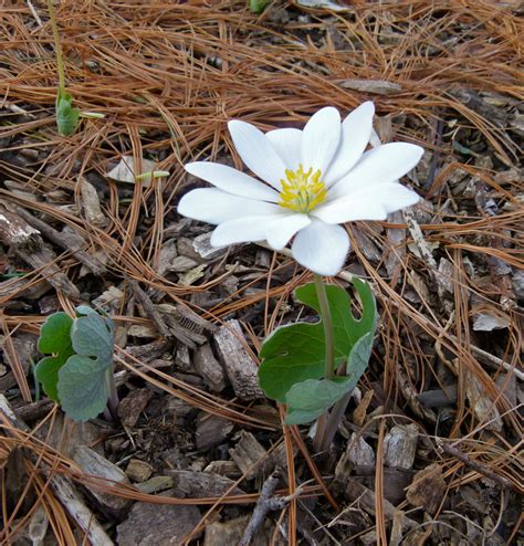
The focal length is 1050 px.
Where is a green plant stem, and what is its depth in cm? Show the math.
Pixel: (328, 355)
Endpoints: (320, 275), (322, 450)
Apparent size = √((322 - 320)² + (450 - 275)²) = 175 px
Real size ≈ 4.4 cm
Distance = focal length × real size / apparent size = 1050 × 4.4 / 175 = 26.4 cm
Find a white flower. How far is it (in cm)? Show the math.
Pixel: (304, 186)
Endpoints: (178, 210), (419, 159)
Apparent size = √((419 - 178)² + (210 - 159)²) = 246 px
Real size ≈ 6.1 cm
Distance = focal length × real size / apparent size = 1050 × 6.1 / 246 = 26.0 cm
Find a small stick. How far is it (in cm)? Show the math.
Pixel: (63, 240)
Endpoints: (10, 203), (105, 271)
Apparent size = √((105 - 10)² + (271 - 203)²) = 117 px
Real size ≈ 3.9 cm
Distance = focal length × real size / apparent size = 1050 × 3.9 / 117 = 35.0 cm
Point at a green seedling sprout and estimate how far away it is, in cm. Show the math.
Pixel: (79, 363)
Endpoints: (76, 307), (87, 419)
Apparent size = √((87 - 76)² + (419 - 307)²) = 113 px
Real size ≈ 3.0 cm
Distance = focal length × real size / apparent size = 1050 × 3.0 / 113 = 27.9 cm
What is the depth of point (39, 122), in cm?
39.2
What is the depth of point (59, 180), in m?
0.37
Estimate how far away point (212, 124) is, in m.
0.40
